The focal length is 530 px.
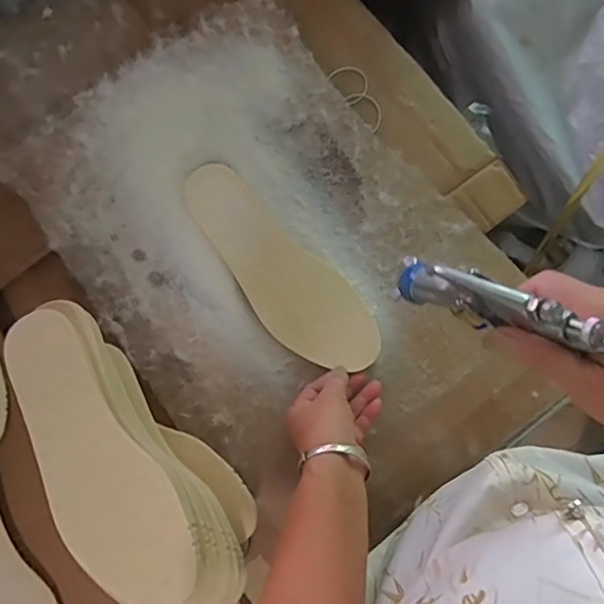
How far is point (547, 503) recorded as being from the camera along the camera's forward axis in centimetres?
38.4

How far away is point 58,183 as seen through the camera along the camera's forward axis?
0.578 m

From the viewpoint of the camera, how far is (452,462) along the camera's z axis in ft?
1.768

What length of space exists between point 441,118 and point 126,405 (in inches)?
17.57

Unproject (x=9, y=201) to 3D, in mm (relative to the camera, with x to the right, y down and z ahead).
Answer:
(-329, -113, 599)

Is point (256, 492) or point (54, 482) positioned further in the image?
point (256, 492)

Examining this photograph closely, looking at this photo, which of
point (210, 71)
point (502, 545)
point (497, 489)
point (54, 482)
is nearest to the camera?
point (502, 545)

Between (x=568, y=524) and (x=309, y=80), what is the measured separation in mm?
498

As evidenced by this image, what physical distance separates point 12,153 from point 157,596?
1.551 ft

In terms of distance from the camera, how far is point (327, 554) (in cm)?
37.4

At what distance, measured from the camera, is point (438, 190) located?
0.572 meters

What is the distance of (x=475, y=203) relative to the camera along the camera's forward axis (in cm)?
57.5

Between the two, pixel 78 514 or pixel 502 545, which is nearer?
pixel 502 545

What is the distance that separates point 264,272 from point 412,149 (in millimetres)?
218

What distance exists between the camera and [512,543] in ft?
0.859

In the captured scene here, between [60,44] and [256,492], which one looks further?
[60,44]

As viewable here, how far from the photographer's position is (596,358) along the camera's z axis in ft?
0.907

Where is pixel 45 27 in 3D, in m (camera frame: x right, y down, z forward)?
(-0.315, -0.336, 0.652)

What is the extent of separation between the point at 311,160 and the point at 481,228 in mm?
197

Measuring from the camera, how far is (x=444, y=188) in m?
0.587

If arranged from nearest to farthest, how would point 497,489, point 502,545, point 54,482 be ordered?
point 502,545 → point 497,489 → point 54,482

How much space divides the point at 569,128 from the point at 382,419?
40.6cm

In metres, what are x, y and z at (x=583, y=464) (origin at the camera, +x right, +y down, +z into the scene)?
(0.228, 0.132, 0.431)
